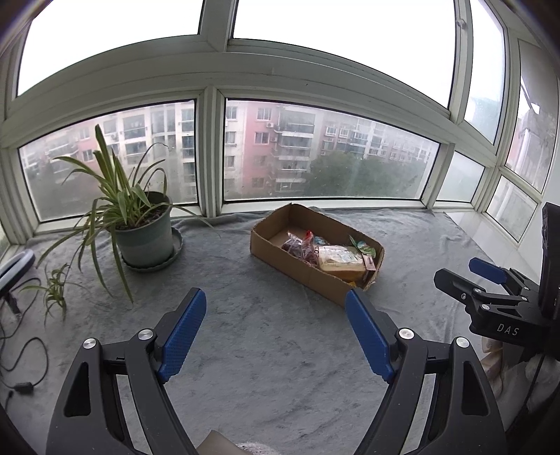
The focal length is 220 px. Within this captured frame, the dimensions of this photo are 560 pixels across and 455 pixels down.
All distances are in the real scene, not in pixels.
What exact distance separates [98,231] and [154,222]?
10.5 cm

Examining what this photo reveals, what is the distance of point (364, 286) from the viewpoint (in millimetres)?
400

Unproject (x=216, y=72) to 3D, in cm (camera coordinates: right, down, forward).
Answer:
(-11.7, -31.3, 32.5)

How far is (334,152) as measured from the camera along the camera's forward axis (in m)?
0.584

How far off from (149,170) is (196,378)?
478mm

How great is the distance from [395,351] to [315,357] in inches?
10.49

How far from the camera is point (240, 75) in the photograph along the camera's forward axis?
34.0 cm

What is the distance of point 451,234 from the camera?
65.4 centimetres

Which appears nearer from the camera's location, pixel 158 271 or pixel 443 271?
pixel 443 271

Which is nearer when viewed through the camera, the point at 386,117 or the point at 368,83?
the point at 368,83

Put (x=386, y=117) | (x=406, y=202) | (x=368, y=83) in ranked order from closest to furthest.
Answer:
(x=368, y=83) < (x=386, y=117) < (x=406, y=202)

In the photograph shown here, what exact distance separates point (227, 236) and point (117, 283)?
10.97 inches

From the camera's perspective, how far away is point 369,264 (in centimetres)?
40.4

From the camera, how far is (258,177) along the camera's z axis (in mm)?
572

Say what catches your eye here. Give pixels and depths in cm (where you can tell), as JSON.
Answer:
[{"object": "large clear-wrapped bread pack", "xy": [339, 260]}, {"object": "potted spider plant", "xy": [140, 224]}, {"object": "green packet", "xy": [364, 246], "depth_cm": 44.9}, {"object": "red snack bag", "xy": [297, 245], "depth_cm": 42.4}, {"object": "brown cardboard box", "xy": [276, 251], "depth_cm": 40.3}]

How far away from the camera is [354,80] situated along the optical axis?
39.1 centimetres

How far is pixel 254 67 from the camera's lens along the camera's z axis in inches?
13.21

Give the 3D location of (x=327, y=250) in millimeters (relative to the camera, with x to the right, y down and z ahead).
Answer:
(104, 36, 429)
